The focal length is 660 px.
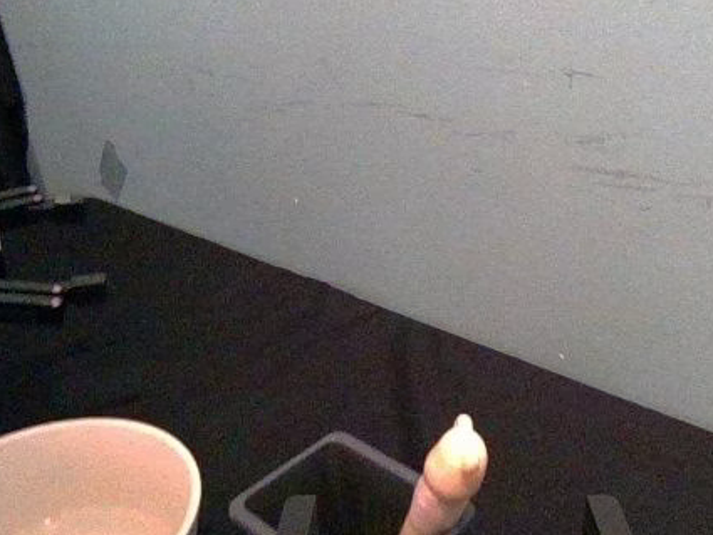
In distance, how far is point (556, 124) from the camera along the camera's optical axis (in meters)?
0.437

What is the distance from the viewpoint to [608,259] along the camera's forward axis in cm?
44.0

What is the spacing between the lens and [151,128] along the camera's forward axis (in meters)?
0.767

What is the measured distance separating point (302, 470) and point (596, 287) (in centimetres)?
29.9

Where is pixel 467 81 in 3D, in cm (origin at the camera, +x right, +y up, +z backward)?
(8.0, 13.3, -47.4)

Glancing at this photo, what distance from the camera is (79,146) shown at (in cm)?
89.0

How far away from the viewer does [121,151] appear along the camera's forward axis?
2.708 feet

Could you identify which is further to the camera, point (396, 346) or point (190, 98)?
point (190, 98)

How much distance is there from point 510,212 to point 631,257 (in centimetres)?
9.5

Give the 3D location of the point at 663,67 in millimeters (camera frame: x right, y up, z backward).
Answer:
(181, 118, -380)

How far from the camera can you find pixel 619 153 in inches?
16.26

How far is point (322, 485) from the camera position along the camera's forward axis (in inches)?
9.27

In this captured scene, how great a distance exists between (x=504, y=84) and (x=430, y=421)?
23.6 cm

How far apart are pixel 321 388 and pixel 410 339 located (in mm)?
94

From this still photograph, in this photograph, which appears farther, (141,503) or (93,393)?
(93,393)

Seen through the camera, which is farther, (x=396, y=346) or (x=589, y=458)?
(x=396, y=346)

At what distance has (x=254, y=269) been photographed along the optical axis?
26.52 inches
